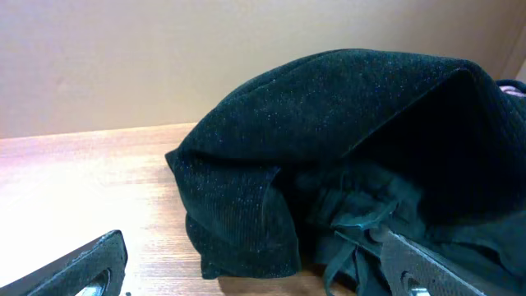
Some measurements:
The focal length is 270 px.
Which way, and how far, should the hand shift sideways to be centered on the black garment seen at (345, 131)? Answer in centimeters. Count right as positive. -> 5.6
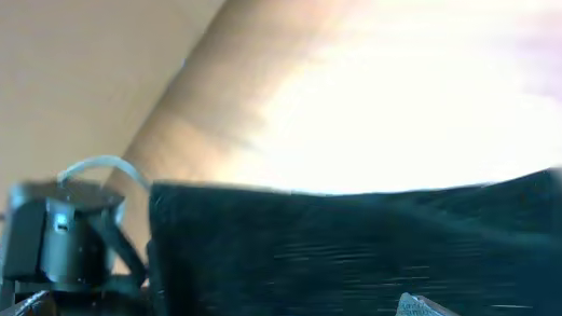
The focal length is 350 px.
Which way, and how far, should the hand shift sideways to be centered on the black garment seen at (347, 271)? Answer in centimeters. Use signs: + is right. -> 8.2
